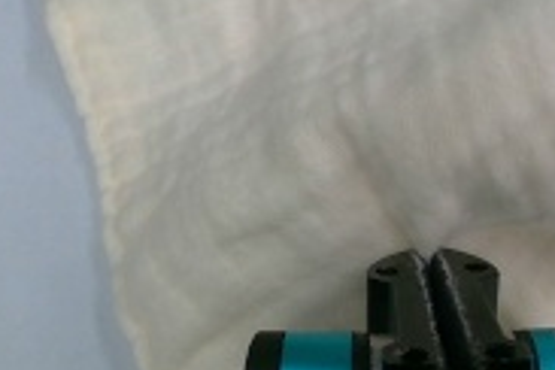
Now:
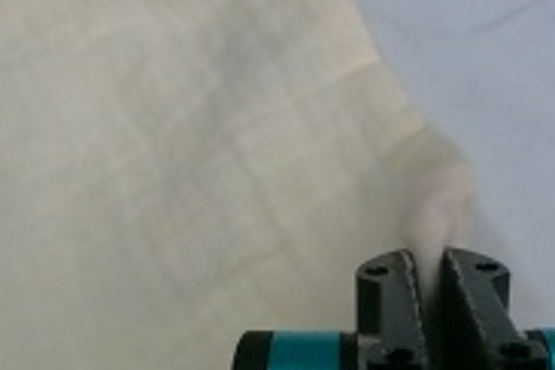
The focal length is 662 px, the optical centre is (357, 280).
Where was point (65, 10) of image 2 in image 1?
out of view
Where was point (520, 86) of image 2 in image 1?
out of view
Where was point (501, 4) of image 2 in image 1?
out of view
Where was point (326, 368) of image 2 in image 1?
on the gripper
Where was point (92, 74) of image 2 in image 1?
out of view
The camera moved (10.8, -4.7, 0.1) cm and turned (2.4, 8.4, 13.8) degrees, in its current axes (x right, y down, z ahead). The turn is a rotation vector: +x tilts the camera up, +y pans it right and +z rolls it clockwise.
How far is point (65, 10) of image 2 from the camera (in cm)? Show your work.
Match in image 1: out of view, so can't triangulate
Estimated depth ≈ 17.0 cm
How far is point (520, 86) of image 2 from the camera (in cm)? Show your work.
Match in image 1: out of view, so can't triangulate
Estimated depth ≈ 15.9 cm
